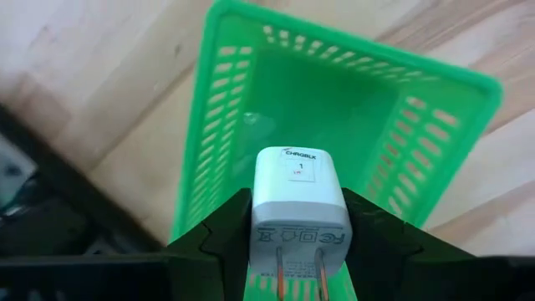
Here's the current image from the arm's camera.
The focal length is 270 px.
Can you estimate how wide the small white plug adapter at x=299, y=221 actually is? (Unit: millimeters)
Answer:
Roughly 29 millimeters.
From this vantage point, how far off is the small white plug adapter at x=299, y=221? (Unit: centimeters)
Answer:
8.0 centimeters.
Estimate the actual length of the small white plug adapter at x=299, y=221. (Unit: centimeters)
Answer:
It's 4.7 centimeters long.
